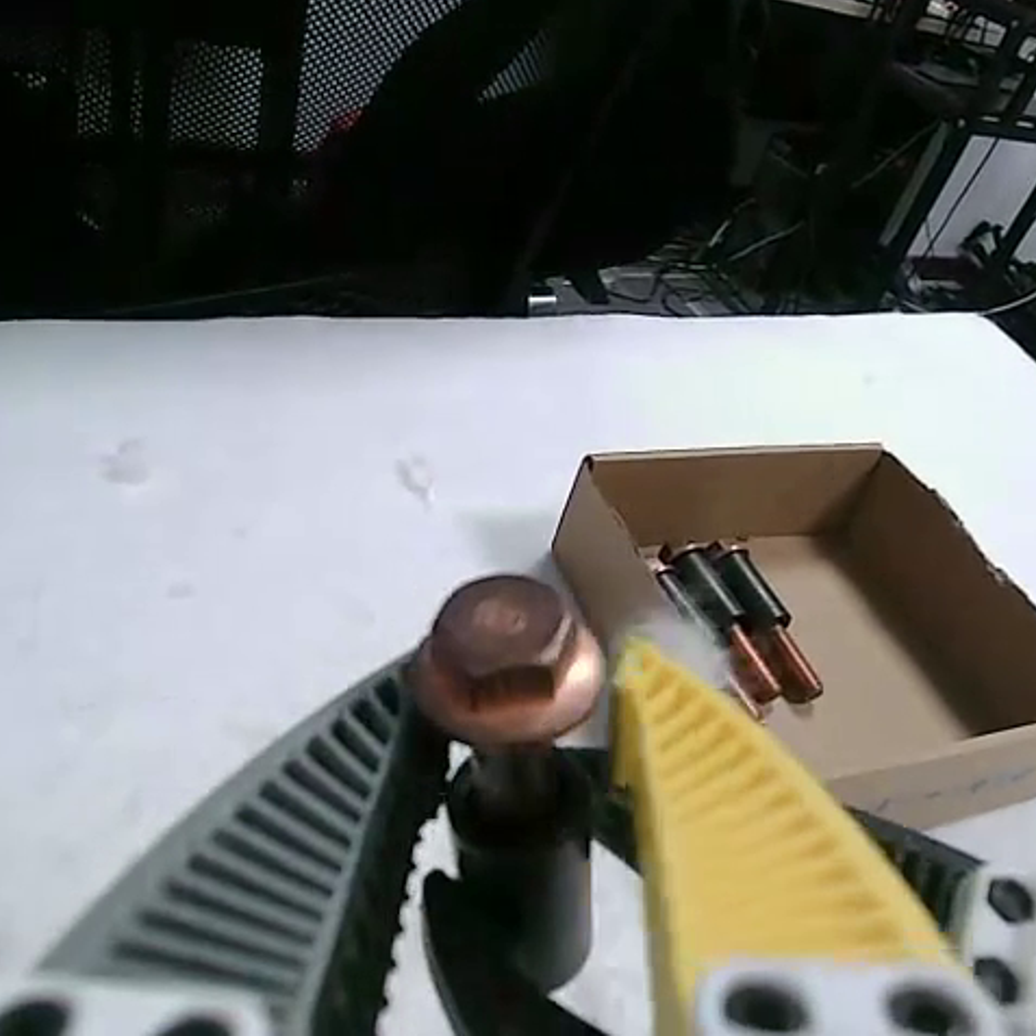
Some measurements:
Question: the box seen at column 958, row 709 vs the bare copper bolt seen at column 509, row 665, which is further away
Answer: The box is farther.

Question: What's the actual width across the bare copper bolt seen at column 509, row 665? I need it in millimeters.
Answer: Best guess: 20mm.

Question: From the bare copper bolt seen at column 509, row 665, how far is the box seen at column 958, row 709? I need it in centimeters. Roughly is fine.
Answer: I get 33cm.

